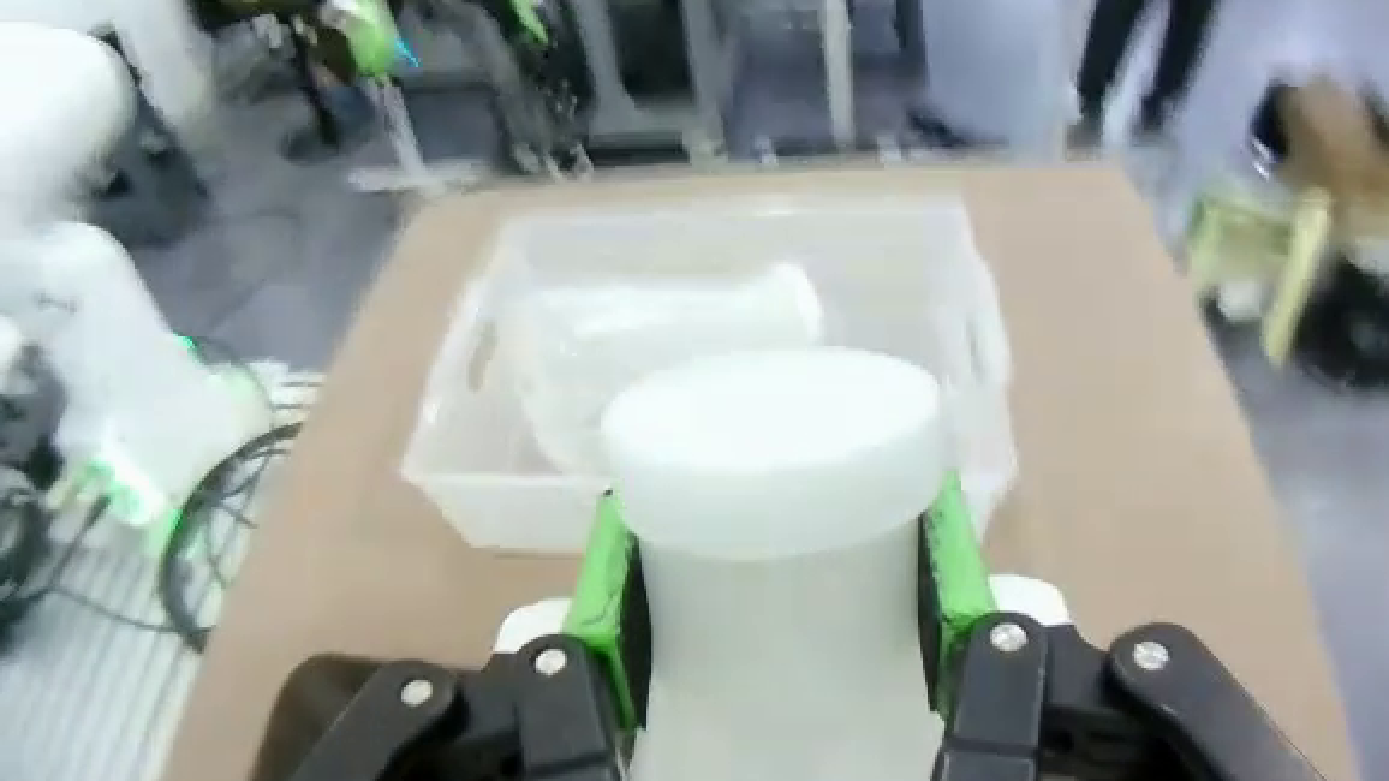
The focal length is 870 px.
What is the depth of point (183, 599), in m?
0.574
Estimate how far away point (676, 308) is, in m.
0.451
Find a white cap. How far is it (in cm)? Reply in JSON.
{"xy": [770, 426], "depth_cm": 12.0}
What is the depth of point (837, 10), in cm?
215.7
